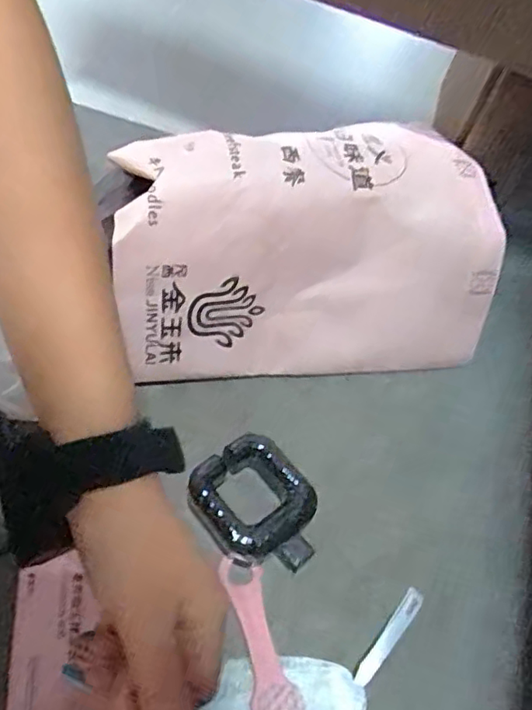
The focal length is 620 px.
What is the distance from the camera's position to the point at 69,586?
39.9 cm

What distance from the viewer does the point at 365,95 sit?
0.659m

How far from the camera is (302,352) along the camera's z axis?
0.524 m

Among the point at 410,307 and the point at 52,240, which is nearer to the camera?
the point at 52,240

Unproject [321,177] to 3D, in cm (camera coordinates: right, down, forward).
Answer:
(4.1, -13.4, 47.3)

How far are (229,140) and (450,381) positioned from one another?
0.909ft

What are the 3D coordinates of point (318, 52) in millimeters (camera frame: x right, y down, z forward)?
(51, -301, 623)

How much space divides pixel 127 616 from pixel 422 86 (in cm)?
55.1

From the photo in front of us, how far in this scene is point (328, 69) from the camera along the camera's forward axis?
2.099ft

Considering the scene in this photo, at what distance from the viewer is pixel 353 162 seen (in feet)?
1.601

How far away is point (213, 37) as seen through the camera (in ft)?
2.298

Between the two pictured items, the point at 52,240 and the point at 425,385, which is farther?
the point at 425,385

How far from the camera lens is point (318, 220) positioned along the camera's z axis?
47.6 centimetres

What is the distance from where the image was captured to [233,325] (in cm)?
49.6

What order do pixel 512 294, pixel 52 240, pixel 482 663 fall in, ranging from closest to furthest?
pixel 52 240, pixel 482 663, pixel 512 294

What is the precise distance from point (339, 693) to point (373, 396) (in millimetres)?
231

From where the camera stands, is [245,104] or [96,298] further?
[245,104]

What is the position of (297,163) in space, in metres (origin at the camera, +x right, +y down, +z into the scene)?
(0.022, -0.143, 0.465)

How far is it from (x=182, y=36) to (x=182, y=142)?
13.74 inches

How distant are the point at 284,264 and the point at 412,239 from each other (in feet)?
0.346

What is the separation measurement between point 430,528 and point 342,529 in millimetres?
67

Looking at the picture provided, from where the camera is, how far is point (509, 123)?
0.633 meters

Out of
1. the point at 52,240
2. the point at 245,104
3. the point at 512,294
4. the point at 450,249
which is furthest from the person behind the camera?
the point at 245,104
